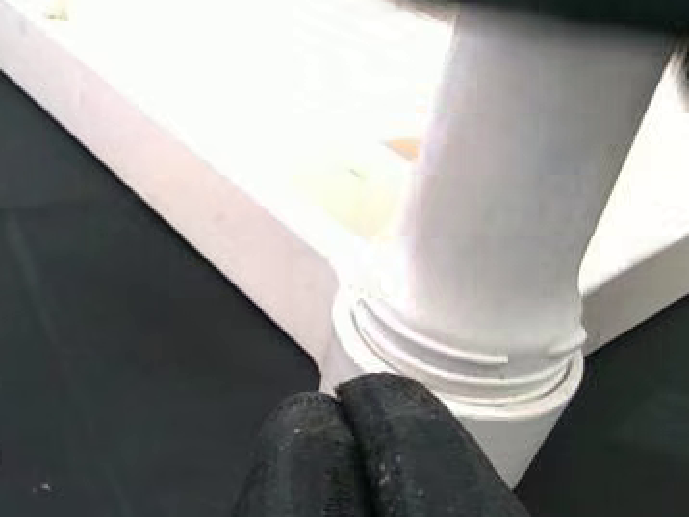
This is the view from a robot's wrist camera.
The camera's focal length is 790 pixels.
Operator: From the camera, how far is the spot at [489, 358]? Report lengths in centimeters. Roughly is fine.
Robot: It's roughly 16 centimeters from the lens.
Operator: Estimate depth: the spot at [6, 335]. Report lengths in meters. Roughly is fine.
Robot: 0.20 meters.
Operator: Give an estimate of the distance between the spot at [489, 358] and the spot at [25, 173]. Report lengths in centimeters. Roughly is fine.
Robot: Close to 18 centimeters.
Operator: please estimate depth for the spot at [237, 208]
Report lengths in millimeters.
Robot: Maybe 220 millimeters.
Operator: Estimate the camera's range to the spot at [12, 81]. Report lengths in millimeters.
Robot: It's about 322 millimeters away.
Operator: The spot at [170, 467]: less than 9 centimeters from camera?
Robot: no
